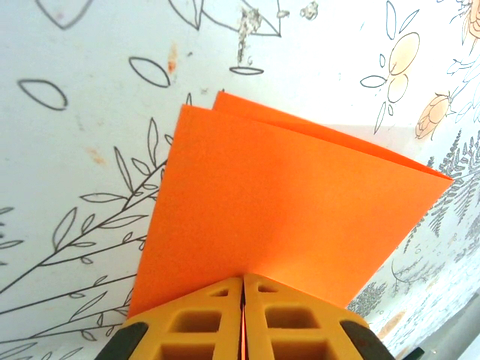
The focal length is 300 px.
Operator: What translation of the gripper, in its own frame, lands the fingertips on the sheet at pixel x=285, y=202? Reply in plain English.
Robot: Reaching the sheet at pixel x=285, y=202 means the fingers travel 1.1 centimetres to the right, 3.2 centimetres up and 0.0 centimetres back.
